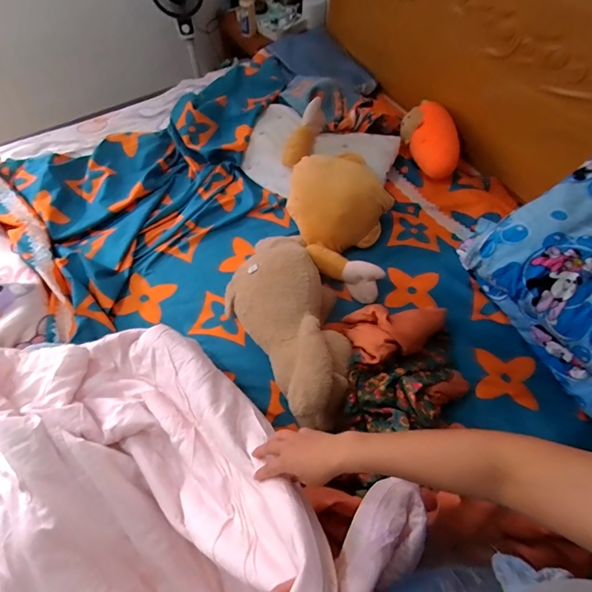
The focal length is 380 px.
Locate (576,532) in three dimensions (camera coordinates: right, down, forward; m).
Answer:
(0.215, 0.181, 0.294)

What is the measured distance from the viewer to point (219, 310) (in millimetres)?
1027

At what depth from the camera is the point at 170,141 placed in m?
1.355

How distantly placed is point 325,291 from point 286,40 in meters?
1.373

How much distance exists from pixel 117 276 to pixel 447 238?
97.3cm

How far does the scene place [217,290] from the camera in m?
1.070

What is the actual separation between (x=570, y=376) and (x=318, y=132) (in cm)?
97.0

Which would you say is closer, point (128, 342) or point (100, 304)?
point (128, 342)

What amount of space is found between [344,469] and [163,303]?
0.736 metres

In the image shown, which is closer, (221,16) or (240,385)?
(240,385)

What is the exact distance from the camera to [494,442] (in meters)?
0.380

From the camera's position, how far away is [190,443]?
0.694 metres

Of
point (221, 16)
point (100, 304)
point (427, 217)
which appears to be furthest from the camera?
point (221, 16)

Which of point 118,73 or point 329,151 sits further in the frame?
point 118,73

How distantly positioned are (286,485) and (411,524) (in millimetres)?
205

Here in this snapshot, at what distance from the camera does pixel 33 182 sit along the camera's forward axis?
1.244 meters

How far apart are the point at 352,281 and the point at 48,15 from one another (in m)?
2.013

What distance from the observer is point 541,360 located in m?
0.945

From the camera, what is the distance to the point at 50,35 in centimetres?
187.9

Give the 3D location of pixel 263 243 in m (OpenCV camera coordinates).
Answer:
(-0.095, -0.152, 1.113)

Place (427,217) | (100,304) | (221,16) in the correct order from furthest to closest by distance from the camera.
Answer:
1. (221,16)
2. (427,217)
3. (100,304)

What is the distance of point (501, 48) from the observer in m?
1.139

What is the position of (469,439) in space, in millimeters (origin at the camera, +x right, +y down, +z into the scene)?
(180, 149, 399)
